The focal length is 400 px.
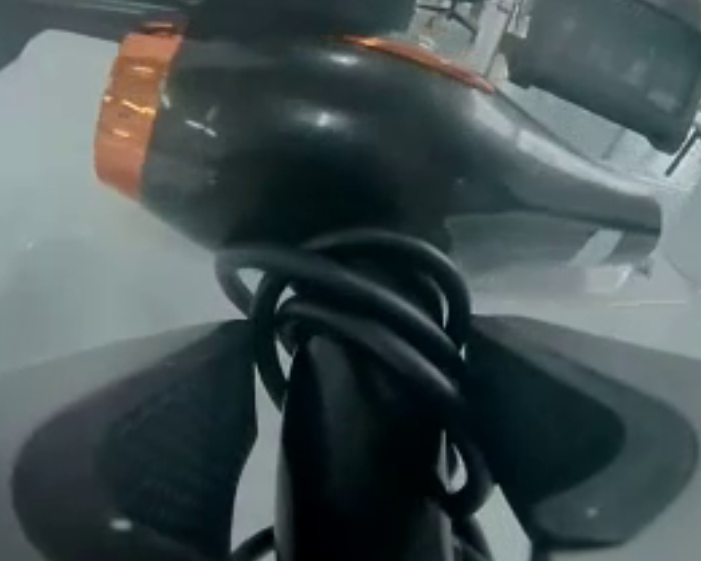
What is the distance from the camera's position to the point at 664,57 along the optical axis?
2.132ft

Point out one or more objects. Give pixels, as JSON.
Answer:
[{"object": "black cord", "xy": [377, 307]}]

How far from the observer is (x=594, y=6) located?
638 millimetres

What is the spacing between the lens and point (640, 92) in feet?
2.350

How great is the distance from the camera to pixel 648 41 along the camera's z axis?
2.107ft

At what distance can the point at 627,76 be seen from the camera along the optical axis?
0.707m

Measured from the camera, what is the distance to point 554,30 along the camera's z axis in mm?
699
